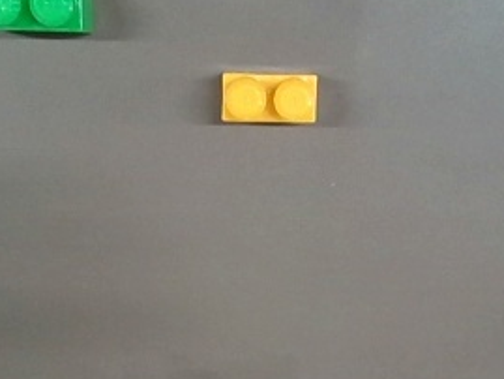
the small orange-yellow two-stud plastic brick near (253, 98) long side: 5.9 centimeters
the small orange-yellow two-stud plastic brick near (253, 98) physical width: 3.2 centimeters
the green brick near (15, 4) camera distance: 44.5 centimeters
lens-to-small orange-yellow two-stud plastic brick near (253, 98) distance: 46.9 centimeters
